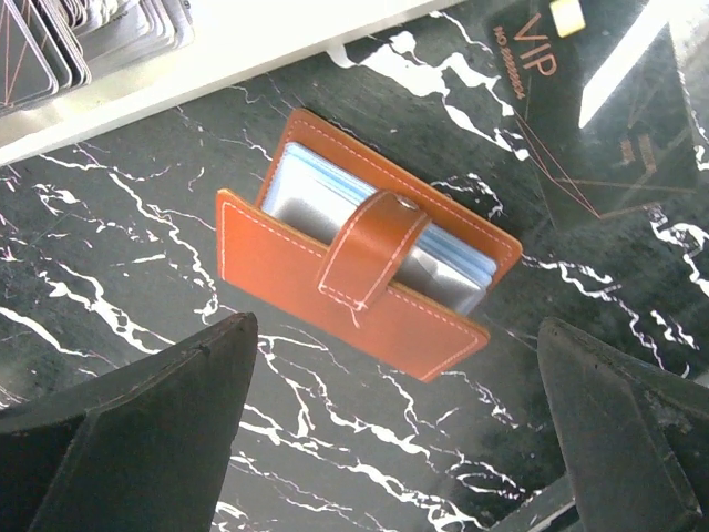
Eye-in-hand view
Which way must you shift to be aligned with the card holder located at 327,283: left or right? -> left
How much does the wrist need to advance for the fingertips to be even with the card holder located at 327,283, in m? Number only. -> 0.016
